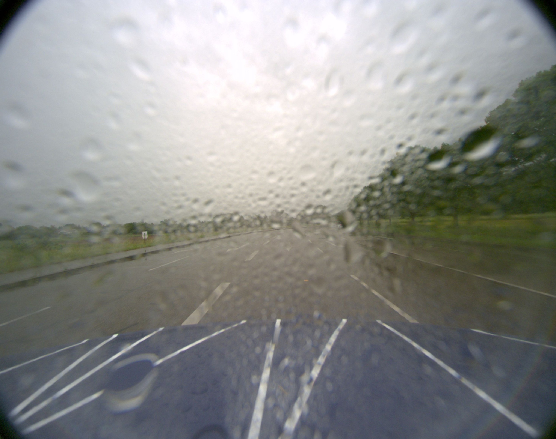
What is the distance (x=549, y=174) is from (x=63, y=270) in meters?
26.7

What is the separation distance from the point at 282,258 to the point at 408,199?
28.1 meters

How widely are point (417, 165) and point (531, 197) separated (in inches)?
2563

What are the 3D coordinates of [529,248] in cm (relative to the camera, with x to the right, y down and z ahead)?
(1201, 127, 937)

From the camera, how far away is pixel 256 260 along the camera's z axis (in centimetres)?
876

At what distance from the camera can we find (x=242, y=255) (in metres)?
10.4

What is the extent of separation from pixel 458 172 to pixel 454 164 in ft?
4.28

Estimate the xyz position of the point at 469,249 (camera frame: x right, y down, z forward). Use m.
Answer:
(12.30, 1.80, 12.64)

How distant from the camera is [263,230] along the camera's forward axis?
4202 centimetres

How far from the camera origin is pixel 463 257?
860 cm

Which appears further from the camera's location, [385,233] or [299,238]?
[385,233]

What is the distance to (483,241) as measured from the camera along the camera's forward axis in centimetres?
1171

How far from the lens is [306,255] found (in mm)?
9846

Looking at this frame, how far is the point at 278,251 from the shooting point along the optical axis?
1121cm

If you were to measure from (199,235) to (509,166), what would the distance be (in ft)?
100

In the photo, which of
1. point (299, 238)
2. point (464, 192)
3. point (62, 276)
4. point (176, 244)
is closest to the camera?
point (62, 276)

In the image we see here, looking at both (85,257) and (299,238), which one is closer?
(85,257)

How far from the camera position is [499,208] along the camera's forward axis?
2672 inches

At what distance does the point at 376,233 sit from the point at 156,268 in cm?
2730

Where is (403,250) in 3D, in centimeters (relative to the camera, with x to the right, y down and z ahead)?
(689, 157, 1084)

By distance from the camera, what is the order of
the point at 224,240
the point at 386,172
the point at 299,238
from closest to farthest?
the point at 299,238
the point at 224,240
the point at 386,172

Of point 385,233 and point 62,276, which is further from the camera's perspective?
point 385,233

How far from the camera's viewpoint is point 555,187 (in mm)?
12909
